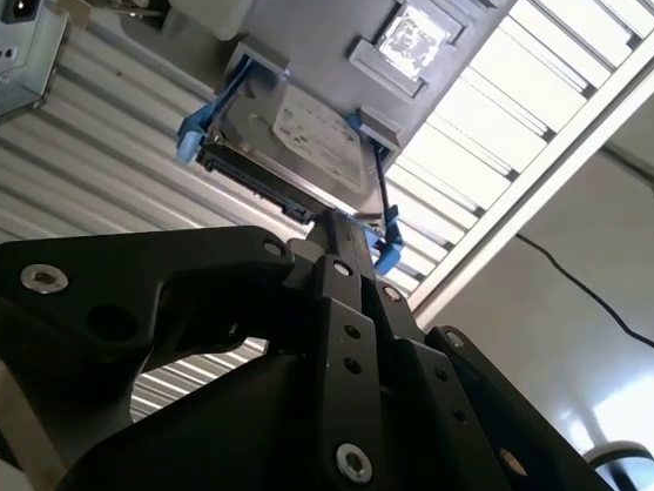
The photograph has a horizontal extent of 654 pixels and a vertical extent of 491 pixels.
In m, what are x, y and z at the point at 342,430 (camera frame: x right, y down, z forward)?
(0.002, 0.026, 0.066)

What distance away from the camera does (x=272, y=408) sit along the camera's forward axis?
0.075 meters

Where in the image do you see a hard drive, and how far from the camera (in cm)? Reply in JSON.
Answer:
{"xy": [309, 143], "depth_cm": 25.5}

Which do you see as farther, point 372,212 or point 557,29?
point 557,29

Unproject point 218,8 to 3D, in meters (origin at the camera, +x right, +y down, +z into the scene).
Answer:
(-0.043, -0.095, 0.186)

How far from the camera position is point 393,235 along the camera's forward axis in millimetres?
237

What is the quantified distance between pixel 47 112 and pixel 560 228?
979mm

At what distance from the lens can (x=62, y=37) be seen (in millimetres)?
321

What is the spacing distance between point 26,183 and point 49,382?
1.255 ft

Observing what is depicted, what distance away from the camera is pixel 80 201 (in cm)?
38.7

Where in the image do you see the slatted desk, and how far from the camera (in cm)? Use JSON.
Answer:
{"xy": [89, 168], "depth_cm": 37.3}

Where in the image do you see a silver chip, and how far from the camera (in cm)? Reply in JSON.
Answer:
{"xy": [413, 33], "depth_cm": 30.5}

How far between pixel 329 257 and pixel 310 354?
3.8cm

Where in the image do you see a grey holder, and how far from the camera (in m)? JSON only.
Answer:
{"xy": [317, 21], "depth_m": 0.311}

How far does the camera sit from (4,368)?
0.067 metres

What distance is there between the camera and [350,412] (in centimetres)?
7.0

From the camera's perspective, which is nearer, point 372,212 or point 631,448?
point 372,212

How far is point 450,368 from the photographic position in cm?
9.5

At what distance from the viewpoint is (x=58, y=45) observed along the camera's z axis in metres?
0.318

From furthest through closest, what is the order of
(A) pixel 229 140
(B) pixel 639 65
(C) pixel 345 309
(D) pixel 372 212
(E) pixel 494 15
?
(B) pixel 639 65, (E) pixel 494 15, (D) pixel 372 212, (A) pixel 229 140, (C) pixel 345 309

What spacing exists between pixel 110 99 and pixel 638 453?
216.3 cm
